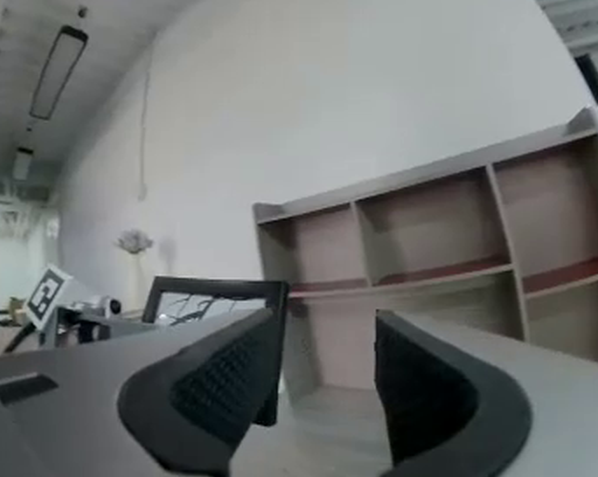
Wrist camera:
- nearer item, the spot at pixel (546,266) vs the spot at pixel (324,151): The spot at pixel (546,266)
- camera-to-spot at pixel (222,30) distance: 1113 millimetres
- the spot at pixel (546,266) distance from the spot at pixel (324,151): 722 millimetres
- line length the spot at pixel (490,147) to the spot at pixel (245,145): 881 millimetres
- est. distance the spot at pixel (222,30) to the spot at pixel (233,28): 91 millimetres
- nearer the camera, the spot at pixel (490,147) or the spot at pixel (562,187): The spot at pixel (562,187)
